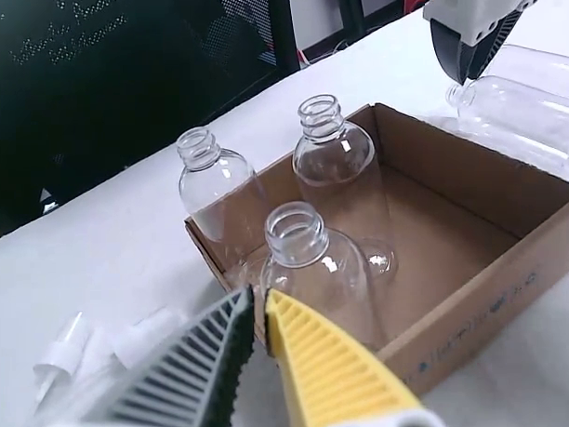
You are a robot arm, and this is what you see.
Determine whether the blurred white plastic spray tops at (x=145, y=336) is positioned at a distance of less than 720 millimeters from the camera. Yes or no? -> yes
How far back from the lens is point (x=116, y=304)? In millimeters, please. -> ~346 millimeters
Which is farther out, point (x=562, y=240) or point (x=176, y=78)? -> point (x=176, y=78)
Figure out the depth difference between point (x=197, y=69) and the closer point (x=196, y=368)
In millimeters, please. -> ~570 millimeters
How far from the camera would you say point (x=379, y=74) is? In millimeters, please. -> ~476 millimeters
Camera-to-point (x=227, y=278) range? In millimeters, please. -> ~278 millimeters
